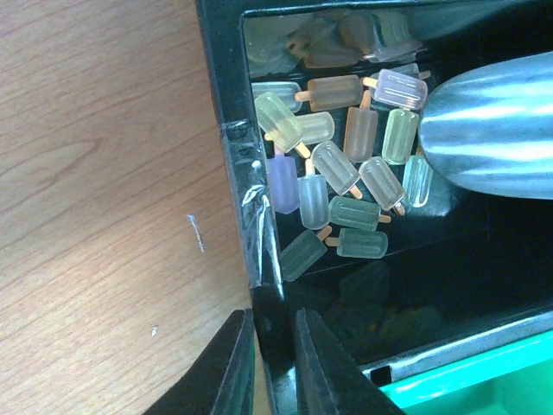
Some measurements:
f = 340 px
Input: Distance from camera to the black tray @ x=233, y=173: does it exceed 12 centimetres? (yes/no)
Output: No
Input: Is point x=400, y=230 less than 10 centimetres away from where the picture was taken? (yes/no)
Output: No
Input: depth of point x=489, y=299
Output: 13.2 centimetres
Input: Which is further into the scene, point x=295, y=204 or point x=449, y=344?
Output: Point x=295, y=204
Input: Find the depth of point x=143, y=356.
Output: 16.4 centimetres
